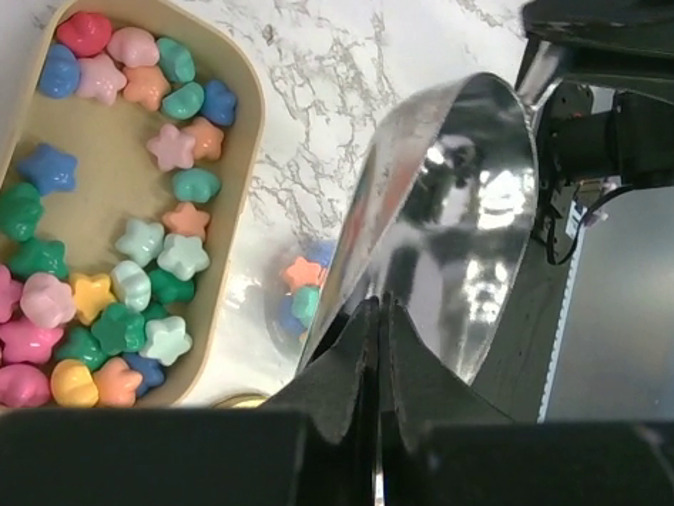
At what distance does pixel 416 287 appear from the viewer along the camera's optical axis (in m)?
0.16

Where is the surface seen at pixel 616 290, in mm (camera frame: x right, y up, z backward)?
(324, -43, -623)

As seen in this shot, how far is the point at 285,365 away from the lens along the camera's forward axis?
34.6 cm

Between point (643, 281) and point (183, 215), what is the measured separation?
1.982ft

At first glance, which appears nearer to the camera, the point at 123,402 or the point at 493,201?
the point at 493,201

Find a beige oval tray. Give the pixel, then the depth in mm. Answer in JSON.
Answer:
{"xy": [100, 158], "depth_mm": 280}

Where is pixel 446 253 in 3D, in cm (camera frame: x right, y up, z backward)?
(3.3, 0.0, -16.7)

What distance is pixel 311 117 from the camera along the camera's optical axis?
36.2 cm

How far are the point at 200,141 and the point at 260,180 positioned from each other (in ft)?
0.17

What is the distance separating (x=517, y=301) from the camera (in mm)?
496

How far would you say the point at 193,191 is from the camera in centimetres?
28.9

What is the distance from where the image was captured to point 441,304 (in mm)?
167

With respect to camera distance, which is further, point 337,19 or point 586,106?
point 586,106

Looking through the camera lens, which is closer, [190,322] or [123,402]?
[123,402]

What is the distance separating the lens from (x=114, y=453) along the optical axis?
34 millimetres

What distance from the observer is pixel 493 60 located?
0.49 m

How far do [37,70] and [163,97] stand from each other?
0.224 ft

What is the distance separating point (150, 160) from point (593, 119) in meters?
0.40
